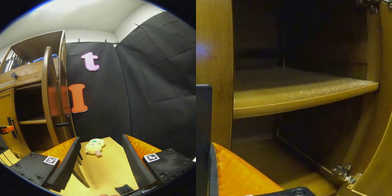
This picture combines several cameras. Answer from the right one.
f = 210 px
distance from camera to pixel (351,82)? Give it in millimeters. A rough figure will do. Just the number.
356
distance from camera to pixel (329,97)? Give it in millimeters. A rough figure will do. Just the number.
283
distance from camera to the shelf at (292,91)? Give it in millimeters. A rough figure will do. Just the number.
298
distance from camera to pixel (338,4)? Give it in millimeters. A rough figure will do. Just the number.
367
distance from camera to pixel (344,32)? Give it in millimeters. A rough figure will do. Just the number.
378
